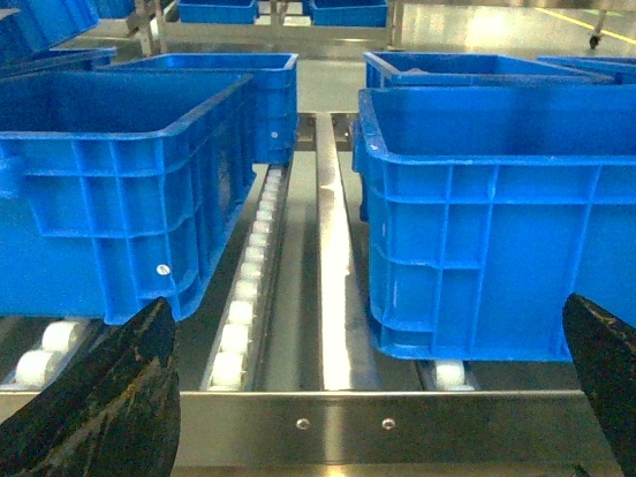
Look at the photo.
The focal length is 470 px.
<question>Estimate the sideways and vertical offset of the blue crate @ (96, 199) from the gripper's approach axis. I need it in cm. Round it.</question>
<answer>Left 18 cm / down 10 cm.</answer>
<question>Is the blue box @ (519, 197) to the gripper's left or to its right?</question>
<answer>Right.</answer>
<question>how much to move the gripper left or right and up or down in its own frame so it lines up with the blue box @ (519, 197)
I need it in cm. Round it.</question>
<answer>Right 11 cm / down 7 cm.</answer>
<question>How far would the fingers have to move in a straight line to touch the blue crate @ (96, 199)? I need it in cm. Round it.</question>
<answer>Around 30 cm.</answer>
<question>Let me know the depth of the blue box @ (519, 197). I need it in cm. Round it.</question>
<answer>Around 30 cm.</answer>
